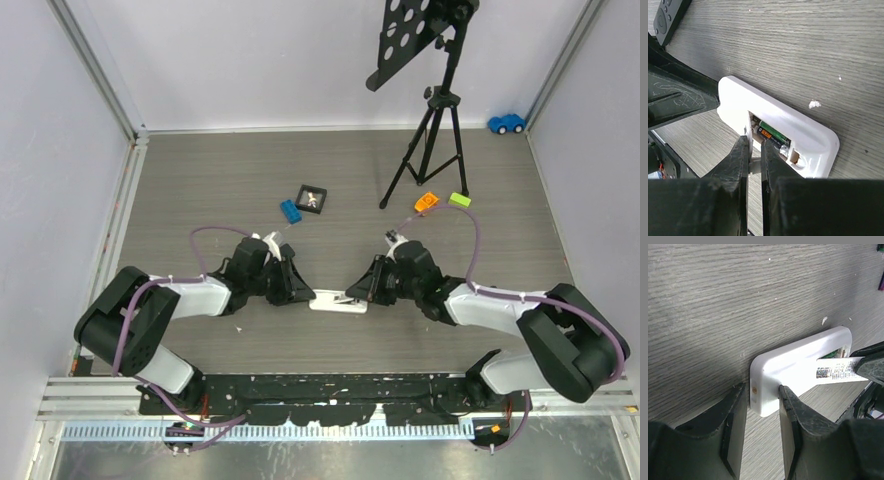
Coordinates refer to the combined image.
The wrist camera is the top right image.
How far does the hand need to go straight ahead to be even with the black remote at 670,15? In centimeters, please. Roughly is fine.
Close to 18 cm.
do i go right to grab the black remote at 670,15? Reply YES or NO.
NO.
